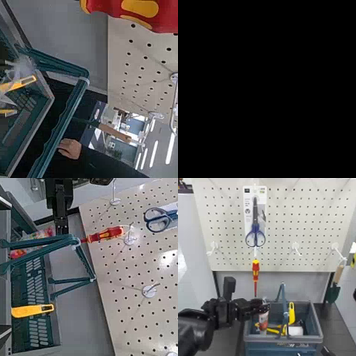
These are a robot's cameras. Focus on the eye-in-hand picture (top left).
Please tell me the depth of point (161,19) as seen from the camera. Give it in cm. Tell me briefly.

11.4 cm from the camera.

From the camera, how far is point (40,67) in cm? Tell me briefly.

I'd say 27.8 cm.

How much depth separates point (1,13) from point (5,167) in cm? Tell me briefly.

by 11.2 cm

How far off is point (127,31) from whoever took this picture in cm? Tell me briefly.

Around 24.7 cm.

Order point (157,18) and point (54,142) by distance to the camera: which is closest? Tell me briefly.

Looks like point (157,18).

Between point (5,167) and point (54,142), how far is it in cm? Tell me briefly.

They're about 20.1 cm apart.

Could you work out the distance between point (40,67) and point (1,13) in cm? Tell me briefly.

I get 10.2 cm.

